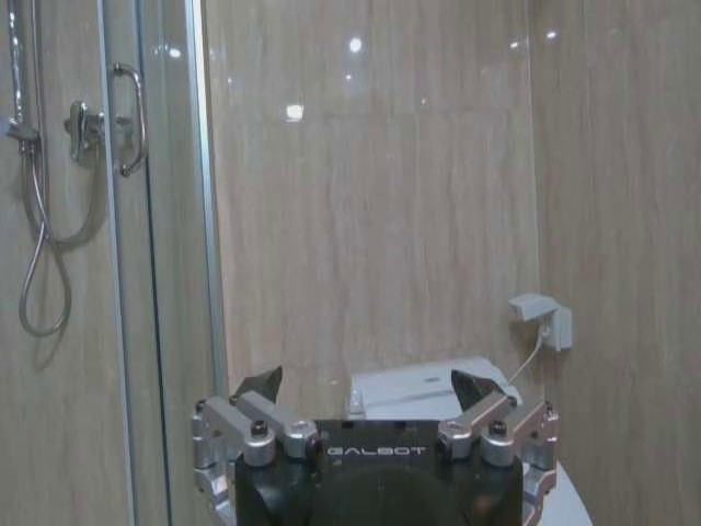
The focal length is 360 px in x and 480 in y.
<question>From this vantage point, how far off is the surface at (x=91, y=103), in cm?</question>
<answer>105.8</answer>
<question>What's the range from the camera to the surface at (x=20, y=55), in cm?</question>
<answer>100.8</answer>
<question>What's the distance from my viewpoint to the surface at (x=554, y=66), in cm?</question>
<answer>110.1</answer>
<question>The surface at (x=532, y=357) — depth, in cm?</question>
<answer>119.4</answer>
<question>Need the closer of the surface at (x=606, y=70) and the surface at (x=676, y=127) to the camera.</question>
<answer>surface at (x=676, y=127)</answer>
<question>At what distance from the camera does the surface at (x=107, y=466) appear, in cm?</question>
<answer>103.4</answer>
